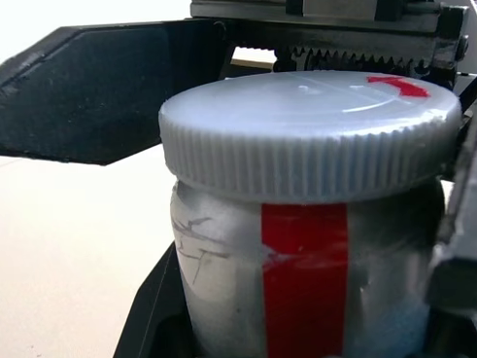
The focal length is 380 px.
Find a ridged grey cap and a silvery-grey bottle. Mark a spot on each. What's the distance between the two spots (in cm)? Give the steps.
Ridged grey cap: pixel (303, 136), depth ≈ 5.5 cm
Silvery-grey bottle: pixel (307, 203), depth ≈ 5.9 cm
Gap across the image ≈ 1.0 cm
Depth gap = 5.9 - 5.5 = 0.4 cm
Straight-line distance = sqrt(gap across the image^2 + depth gap^2) = sqrt(1.0^2 + 0.4^2) = 1.1 cm
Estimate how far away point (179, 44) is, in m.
0.11
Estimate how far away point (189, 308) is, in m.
0.08
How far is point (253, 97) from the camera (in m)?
0.07
